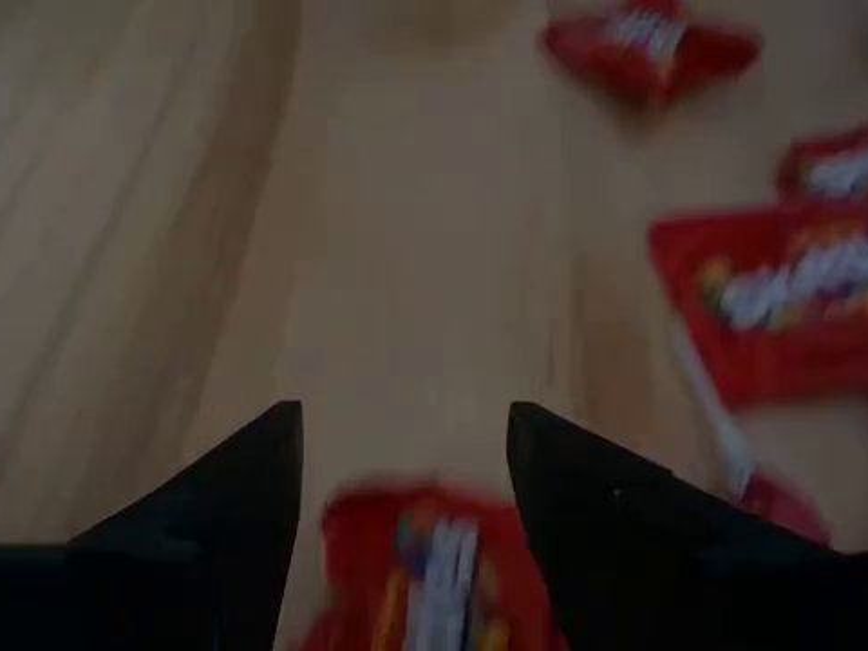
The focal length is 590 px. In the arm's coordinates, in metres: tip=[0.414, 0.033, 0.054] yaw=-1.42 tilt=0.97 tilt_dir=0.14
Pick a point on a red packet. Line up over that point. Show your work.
Red packet: at (429, 570)
Going straight down, the gripper lands at: (402, 507)
Error right in the picture ≈ 0.006 m
Error up in the picture ≈ -0.016 m
Picture right, in the arm's axes = (cos(yaw), sin(yaw)) = (cos(-1.42), sin(-1.42)) = (0.150, -0.989)
Picture up, in the arm's axes = (-sin(yaw), cos(yaw)) = (0.989, 0.150)
Move = error right * picture right + error up * picture up = 0.006 * (0.150, -0.989) + (-0.016) * (0.989, 0.150) = (-0.015, -0.008) m
Target = tip + move = (0.414, 0.033) + (-0.015, -0.008) = (0.399, 0.025) m
Distance to move = sqrt((-0.015)^2 + (-0.008)^2) = 0.017 m
Already lined up (within 0.02 m)? 0.017 < 0.02, so yes
